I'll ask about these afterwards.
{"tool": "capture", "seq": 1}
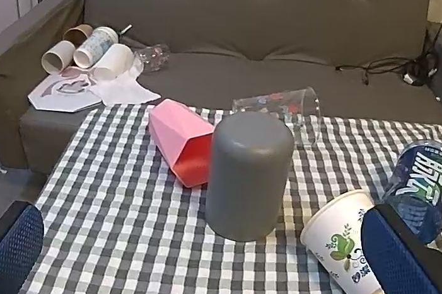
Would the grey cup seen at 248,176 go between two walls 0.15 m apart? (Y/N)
Y
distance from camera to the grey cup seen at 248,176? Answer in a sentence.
The image puts the grey cup seen at 248,176 at a depth of 0.297 m.
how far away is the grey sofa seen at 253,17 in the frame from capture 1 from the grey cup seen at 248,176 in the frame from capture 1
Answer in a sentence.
The direct distance between the grey cup seen at 248,176 in the frame from capture 1 and the grey sofa seen at 253,17 in the frame from capture 1 works out to 0.955 m.
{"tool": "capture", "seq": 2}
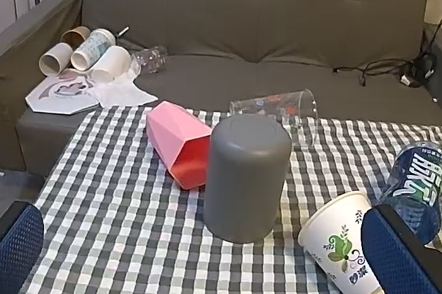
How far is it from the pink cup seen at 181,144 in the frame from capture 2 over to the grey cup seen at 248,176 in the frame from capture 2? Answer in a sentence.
From the pink cup seen at 181,144 in the frame from capture 2 to the grey cup seen at 248,176 in the frame from capture 2 it is 0.095 m.
